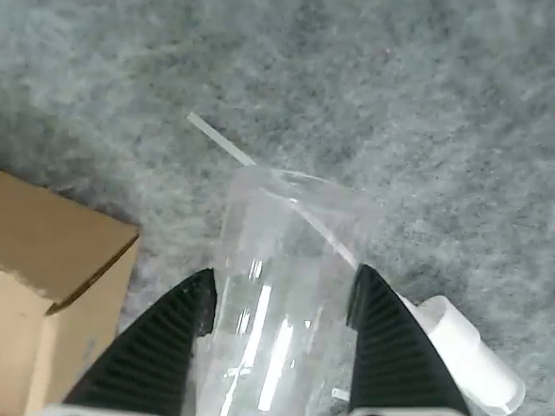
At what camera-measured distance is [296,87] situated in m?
0.148

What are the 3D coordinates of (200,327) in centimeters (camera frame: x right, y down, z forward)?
(-2.0, 3.1, 10.9)

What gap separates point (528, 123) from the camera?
13.9cm

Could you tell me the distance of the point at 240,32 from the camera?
5.75 inches

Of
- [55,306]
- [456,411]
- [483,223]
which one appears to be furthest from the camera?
[483,223]

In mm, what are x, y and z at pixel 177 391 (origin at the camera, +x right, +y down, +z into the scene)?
(-20, 37, 86)

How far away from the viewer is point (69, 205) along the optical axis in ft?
0.556

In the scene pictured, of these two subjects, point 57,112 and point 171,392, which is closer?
point 171,392

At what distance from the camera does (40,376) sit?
4.89 inches

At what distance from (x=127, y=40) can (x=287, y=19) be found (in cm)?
5.8

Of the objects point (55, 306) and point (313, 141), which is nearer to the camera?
point (55, 306)

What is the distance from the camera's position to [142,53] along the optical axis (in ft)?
0.507

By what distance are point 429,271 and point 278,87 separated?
8.8 centimetres

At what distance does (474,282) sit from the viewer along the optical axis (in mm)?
157

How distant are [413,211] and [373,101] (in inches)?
1.66

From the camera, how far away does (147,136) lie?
0.164 metres

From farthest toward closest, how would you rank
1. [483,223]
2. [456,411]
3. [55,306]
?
1. [483,223]
2. [55,306]
3. [456,411]

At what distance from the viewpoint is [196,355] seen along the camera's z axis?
9.9 cm

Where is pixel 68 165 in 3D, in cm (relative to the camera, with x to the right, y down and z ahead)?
(-8.4, -1.7, 17.3)

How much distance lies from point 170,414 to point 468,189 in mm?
120

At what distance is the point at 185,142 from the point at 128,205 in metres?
0.037

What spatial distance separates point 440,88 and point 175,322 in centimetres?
11.0
